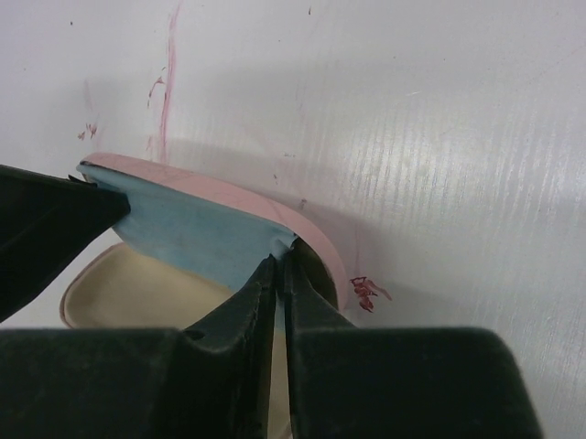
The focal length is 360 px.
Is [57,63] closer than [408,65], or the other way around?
[408,65]

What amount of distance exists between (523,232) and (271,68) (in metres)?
0.133

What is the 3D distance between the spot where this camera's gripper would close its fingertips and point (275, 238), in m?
0.015

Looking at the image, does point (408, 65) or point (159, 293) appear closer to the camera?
point (408, 65)

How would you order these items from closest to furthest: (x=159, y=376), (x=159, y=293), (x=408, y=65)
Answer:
(x=159, y=376) < (x=408, y=65) < (x=159, y=293)

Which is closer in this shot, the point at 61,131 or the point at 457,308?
the point at 457,308

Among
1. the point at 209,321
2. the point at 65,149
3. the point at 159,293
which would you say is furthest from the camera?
the point at 65,149

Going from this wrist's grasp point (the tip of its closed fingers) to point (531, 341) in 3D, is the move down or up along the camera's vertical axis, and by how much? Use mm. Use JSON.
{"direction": "down", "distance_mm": 22}

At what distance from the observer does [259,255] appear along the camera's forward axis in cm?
16.0

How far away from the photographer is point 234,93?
0.190 metres

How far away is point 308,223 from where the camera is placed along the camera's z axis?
133 millimetres

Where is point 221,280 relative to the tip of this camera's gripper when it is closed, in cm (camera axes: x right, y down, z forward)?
(-3.3, 1.1, 3.9)

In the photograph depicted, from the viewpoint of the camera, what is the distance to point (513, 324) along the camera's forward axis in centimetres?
12.6

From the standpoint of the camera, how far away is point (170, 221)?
189 mm

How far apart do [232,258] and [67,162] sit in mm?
194

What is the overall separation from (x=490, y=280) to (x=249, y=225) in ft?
0.309

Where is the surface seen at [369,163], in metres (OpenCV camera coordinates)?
(0.031, -0.025, 0.152)

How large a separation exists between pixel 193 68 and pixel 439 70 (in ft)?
0.449

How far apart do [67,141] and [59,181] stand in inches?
5.65

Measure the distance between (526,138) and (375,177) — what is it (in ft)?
0.180

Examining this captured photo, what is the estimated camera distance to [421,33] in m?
0.140

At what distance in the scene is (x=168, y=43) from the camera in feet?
0.709

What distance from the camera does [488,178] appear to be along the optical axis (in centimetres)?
12.9

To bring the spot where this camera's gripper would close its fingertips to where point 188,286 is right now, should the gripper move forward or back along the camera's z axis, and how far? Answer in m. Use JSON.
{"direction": "forward", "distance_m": 0.059}

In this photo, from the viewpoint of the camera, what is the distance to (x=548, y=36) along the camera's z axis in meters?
0.119

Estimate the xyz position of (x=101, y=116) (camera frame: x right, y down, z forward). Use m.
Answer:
(-0.139, -0.075, 0.254)

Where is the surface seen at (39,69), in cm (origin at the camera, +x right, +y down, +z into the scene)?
(-21.6, -12.9, 30.0)
